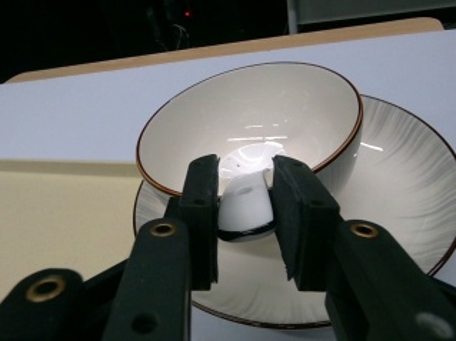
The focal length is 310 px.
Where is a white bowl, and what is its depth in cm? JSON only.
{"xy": [270, 109], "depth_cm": 18.7}
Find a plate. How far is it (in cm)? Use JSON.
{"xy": [405, 193], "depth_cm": 17.2}
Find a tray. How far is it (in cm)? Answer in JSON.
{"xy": [17, 217], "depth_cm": 26.4}
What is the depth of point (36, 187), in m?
0.289
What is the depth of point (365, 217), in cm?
17.7
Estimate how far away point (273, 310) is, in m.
0.141
